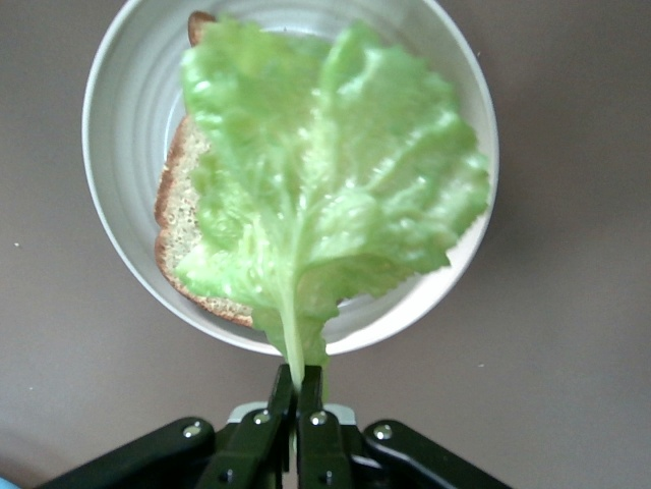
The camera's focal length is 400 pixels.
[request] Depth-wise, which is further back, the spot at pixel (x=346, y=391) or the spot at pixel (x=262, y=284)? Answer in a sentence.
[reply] The spot at pixel (x=346, y=391) is further away.
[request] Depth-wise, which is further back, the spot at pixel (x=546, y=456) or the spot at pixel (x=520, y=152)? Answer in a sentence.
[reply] The spot at pixel (x=546, y=456) is further away.
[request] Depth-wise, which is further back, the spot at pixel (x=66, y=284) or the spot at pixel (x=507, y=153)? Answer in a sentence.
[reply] The spot at pixel (x=66, y=284) is further away.
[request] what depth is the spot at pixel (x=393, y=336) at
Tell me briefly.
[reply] Maybe 9.8 inches.
